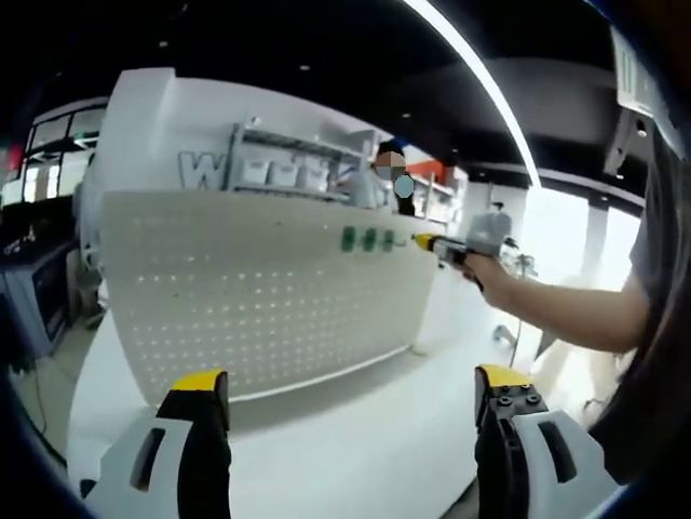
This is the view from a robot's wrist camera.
Estimate how far from the lens the white table @ [356, 454] is.
Options: 285mm | 161mm
Answer: 285mm
Estimate how far from the lens the white perforated mounting plate @ [248, 297] is.
Options: 662mm | 321mm
Answer: 321mm
Estimate how far from the lens the point at [430, 111] is.
Options: 25357mm | 5465mm | 11772mm | 2537mm
Answer: 2537mm
Estimate how far from the lens the point at [501, 184] is.
Options: 4480mm | 2937mm
Answer: 4480mm
Estimate how far from the lens the point at [454, 368] is.
Options: 554mm | 2392mm | 1151mm
Answer: 554mm
